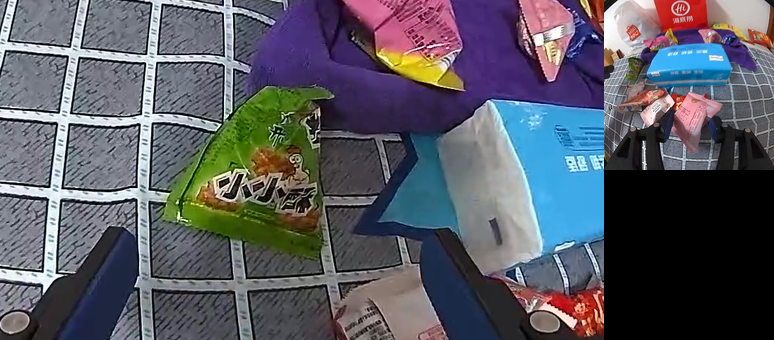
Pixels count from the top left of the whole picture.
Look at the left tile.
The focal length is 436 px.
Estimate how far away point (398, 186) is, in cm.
22.9
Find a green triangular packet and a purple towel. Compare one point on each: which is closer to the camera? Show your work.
Green triangular packet: pixel (263, 176), depth ≈ 18.0 cm
Purple towel: pixel (485, 52), depth ≈ 31.8 cm
Compare the depths: 18.0 < 31.8
Closer to the camera: green triangular packet
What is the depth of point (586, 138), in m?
0.216
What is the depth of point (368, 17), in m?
0.217
